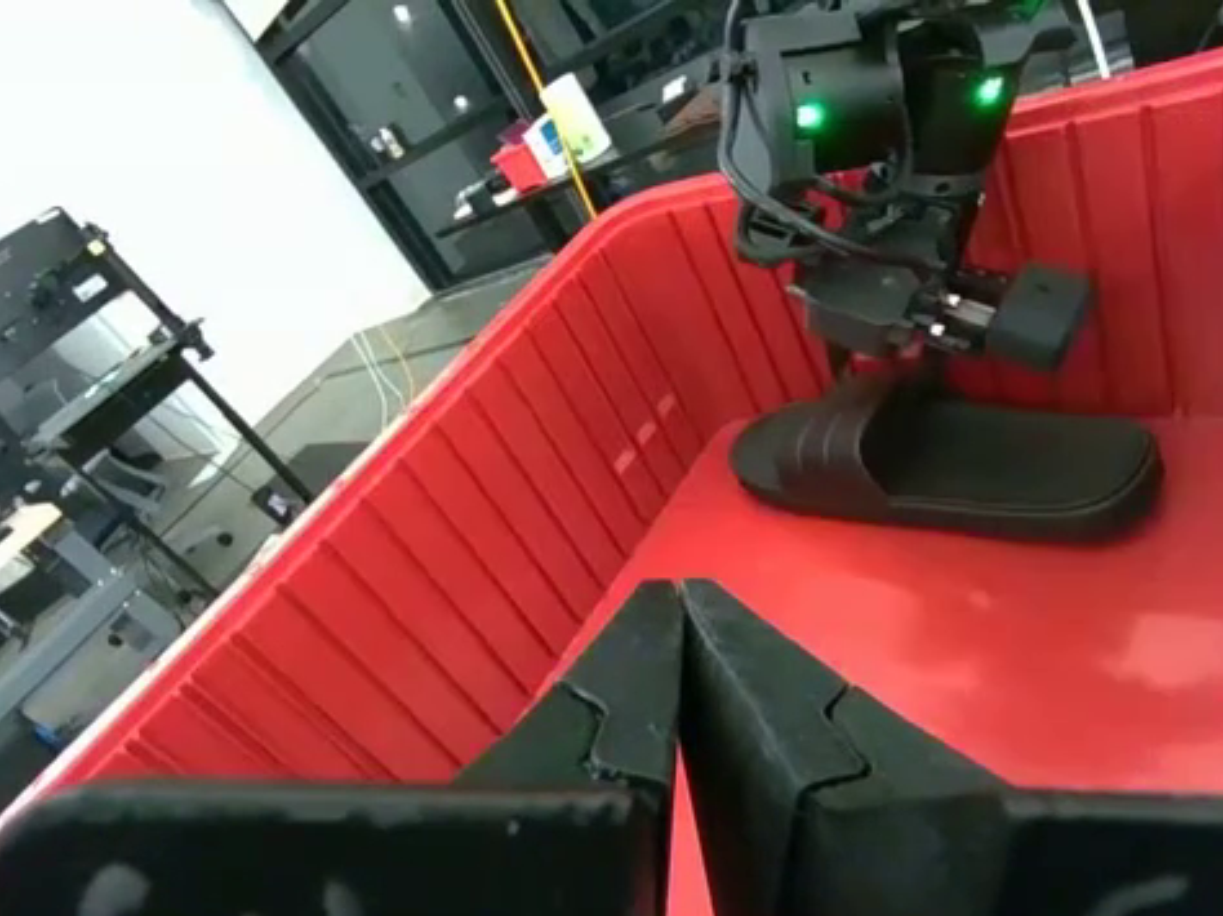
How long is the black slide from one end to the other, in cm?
I'd guess 25.9 centimetres.
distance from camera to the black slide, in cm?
Estimated at 51.1 centimetres.
